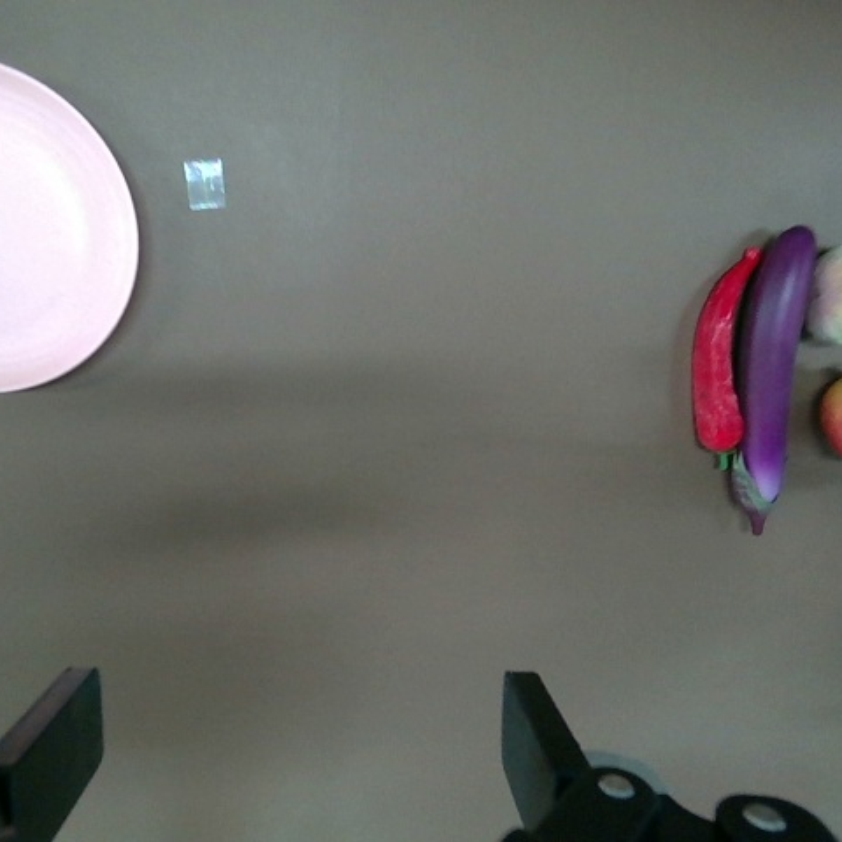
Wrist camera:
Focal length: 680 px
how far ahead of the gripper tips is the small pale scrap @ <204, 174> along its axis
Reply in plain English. In the pointing direction, the distance still to close between the jaws and the small pale scrap @ <204, 174> is 30.0cm.
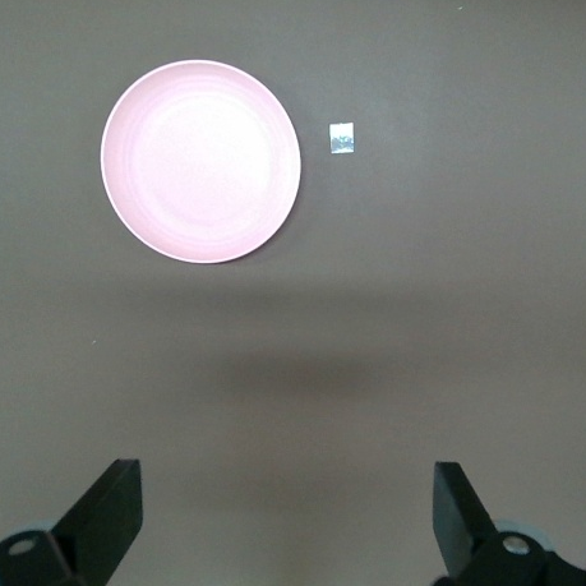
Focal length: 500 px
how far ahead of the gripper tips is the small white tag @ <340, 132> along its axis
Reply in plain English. In the pointing direction, the distance still to close between the jaws and the small white tag @ <340, 132> is 36.8cm.
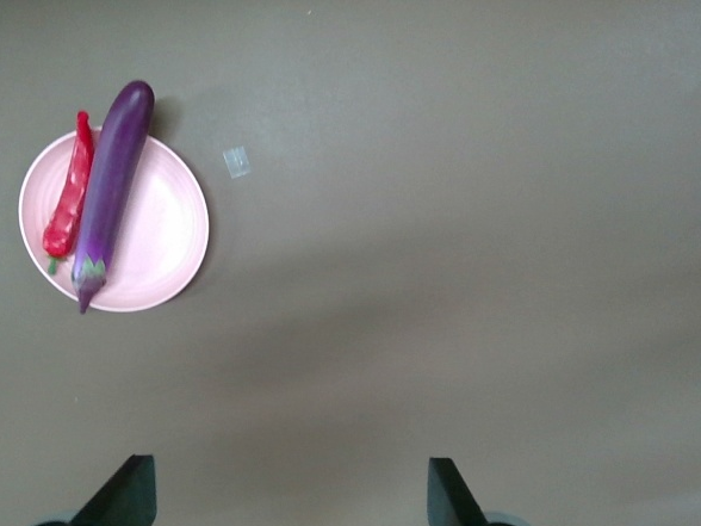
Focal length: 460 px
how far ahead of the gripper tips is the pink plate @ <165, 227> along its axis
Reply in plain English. In the pointing direction, the distance still to close between the jaws and the pink plate @ <165, 227> is 36.8cm.
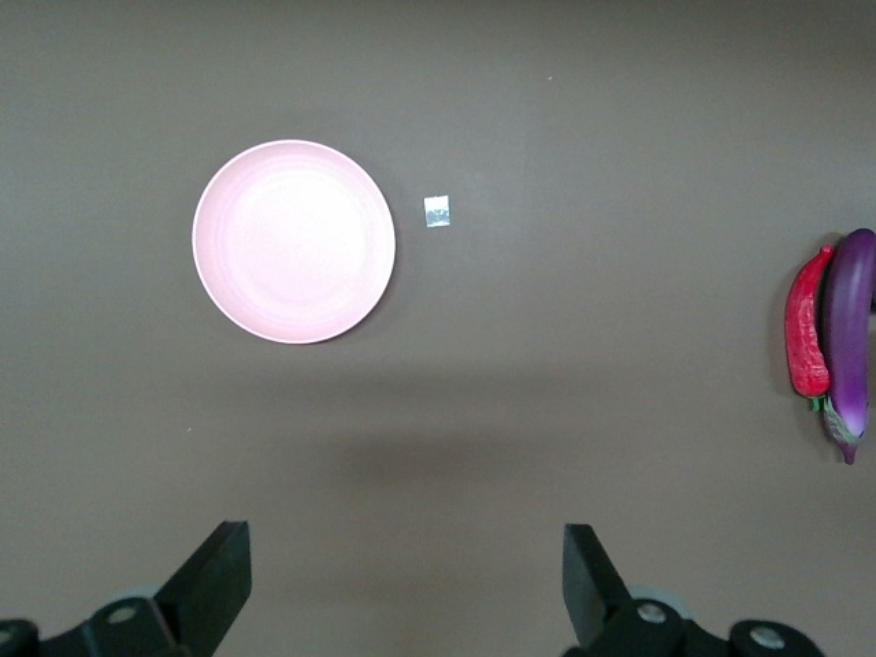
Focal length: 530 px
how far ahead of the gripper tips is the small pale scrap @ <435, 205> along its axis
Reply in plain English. In the pointing direction, the distance still to close between the jaws and the small pale scrap @ <435, 205> is 39.4cm.
